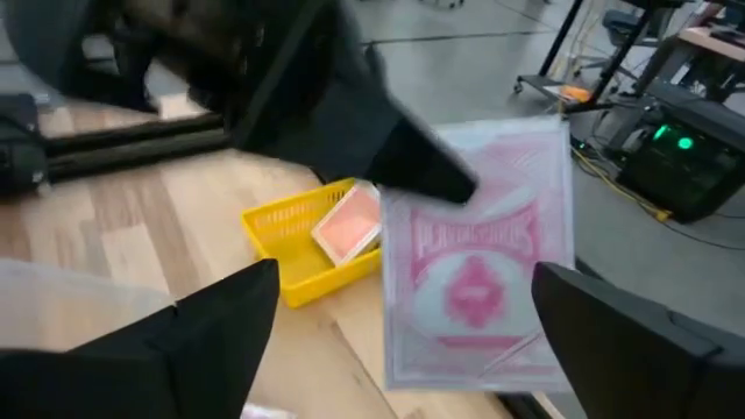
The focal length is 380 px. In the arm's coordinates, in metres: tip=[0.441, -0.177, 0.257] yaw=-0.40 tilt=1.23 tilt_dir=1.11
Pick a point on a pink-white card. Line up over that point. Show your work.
Pink-white card: pixel (467, 343)
Where the gripper would land: (385, 340)
Offset right in the picture: about 0.027 m
Offset up in the picture: about -0.003 m
Picture right, in the arm's axes = (cos(yaw), sin(yaw)) = (cos(-0.40), sin(-0.40)) = (0.921, -0.389)
Picture up, in the arm's axes = (-sin(yaw), cos(yaw)) = (0.389, 0.921)
Move = offset right * picture right + offset up * picture up = 0.027 * (0.921, -0.389) + (-0.003) * (0.389, 0.921) = (0.024, -0.013) m
Target = tip + move = (0.441, -0.177) + (0.024, -0.013) = (0.465, -0.190) m
Length of the move = sqrt(0.024^2 + (-0.013)^2) = 0.027 m
Already lined up (within 0.02 m)? 0.027 >= 0.02, so no
